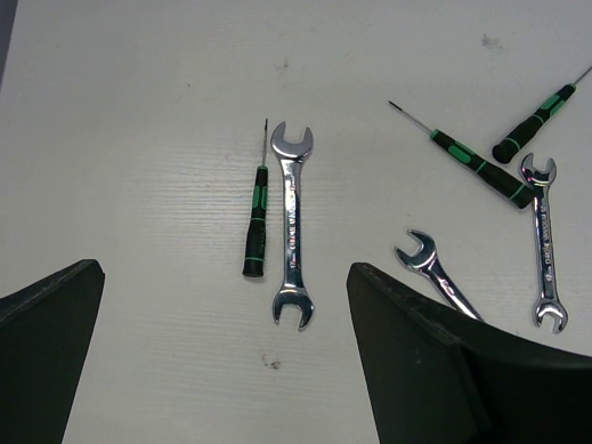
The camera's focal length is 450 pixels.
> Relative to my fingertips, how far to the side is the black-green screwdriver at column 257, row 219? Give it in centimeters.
2.0 cm right
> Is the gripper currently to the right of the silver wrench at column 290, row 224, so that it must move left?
No
